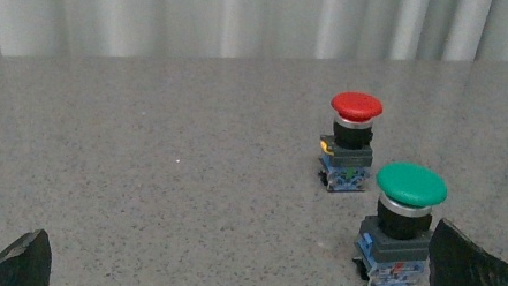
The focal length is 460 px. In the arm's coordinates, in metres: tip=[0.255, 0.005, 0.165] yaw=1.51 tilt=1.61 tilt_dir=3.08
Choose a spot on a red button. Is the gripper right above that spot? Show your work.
Red button: at (357, 107)
Spot straight below the gripper: below the picture
Error right in the picture ≈ 0.119 m
Error up in the picture ≈ 0.238 m
Picture right, in the arm's axes = (cos(yaw), sin(yaw)) = (cos(1.51), sin(1.51)) = (0.061, 0.998)
Picture up, in the arm's axes = (-sin(yaw), cos(yaw)) = (-0.998, 0.061)
Move = error right · picture right + error up · picture up = 0.119 · (0.061, 0.998) + 0.238 · (-0.998, 0.061) = (-0.230, 0.133) m
Goal = tip + move = (0.255, 0.005) + (-0.230, 0.133) = (0.025, 0.138) m
Distance to move = √((-0.230)² + 0.133²) = 0.266 m
Lined up (within 0.02 m)? 0.266 ≥ 0.02, so no
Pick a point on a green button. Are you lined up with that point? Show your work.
Green button: at (409, 183)
Spot straight below the gripper: below the picture
Error right in the picture ≈ 0.117 m
Error up in the picture ≈ 0.137 m
Picture right, in the arm's axes = (cos(yaw), sin(yaw)) = (cos(1.51), sin(1.51)) = (0.061, 0.998)
Picture up, in the arm's axes = (-sin(yaw), cos(yaw)) = (-0.998, 0.061)
Move = error right · picture right + error up · picture up = 0.117 · (0.061, 0.998) + 0.137 · (-0.998, 0.061) = (-0.130, 0.125) m
Goal = tip + move = (0.255, 0.005) + (-0.130, 0.125) = (0.125, 0.130) m
Distance to move = √((-0.130)² + 0.125²) = 0.180 m
Lined up (within 0.02 m)? 0.180 ≥ 0.02, so no
